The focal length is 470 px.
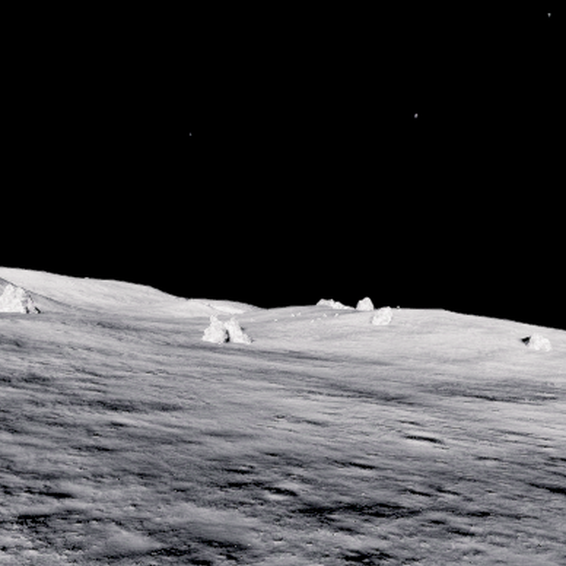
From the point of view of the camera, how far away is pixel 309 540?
838 cm

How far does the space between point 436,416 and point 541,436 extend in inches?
202

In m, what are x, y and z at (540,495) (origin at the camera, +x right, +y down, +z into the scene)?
(7.23, 6.03, 11.77)

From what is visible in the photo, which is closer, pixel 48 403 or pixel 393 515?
pixel 393 515

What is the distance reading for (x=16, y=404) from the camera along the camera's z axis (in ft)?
60.0

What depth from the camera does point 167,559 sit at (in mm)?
7522

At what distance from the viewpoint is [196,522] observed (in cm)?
894

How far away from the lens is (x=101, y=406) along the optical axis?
759 inches

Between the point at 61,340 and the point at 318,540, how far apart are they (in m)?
38.7

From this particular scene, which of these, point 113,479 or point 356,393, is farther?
point 356,393

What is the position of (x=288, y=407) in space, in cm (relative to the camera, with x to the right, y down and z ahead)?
(39, 615, 2225)

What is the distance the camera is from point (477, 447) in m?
17.1

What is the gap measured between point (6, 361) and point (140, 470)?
824 inches

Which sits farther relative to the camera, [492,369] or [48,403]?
[492,369]

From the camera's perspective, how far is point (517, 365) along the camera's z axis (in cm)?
5249

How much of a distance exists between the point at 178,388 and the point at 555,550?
19868 millimetres

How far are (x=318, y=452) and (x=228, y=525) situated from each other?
6247 millimetres

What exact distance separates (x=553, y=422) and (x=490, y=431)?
21.7ft

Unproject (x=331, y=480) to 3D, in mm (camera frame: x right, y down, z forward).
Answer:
(1346, 5300, 11941)

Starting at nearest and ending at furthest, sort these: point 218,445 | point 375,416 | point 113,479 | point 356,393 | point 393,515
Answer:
point 393,515 < point 113,479 < point 218,445 < point 375,416 < point 356,393

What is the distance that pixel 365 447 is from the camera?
15.9m

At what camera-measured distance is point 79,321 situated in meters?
62.1

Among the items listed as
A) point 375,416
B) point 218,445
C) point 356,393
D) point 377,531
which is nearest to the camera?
point 377,531
